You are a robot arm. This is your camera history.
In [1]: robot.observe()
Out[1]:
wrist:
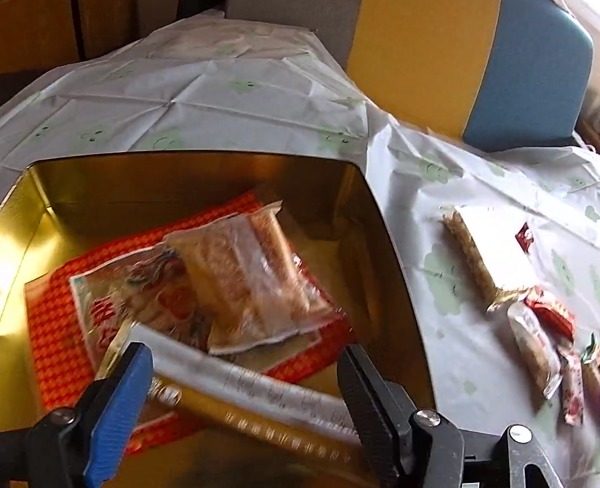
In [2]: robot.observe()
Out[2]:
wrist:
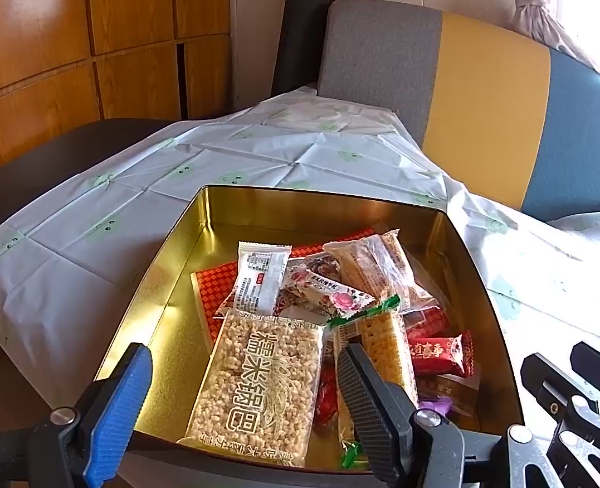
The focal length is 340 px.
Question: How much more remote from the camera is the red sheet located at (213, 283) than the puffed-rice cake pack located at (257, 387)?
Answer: By about 10.2 cm.

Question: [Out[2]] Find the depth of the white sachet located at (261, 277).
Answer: Somewhere near 29.3 cm.

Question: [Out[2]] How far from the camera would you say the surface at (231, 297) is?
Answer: It's 27.8 cm away.

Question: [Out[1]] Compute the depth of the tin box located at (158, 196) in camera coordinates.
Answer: Approximately 26.3 cm.

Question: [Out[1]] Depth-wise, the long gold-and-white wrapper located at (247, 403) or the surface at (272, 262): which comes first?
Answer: The long gold-and-white wrapper located at (247, 403), it seems.

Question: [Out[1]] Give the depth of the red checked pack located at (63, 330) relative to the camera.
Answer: That's 17.8 cm.

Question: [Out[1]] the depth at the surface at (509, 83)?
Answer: Depth: 75.4 cm.

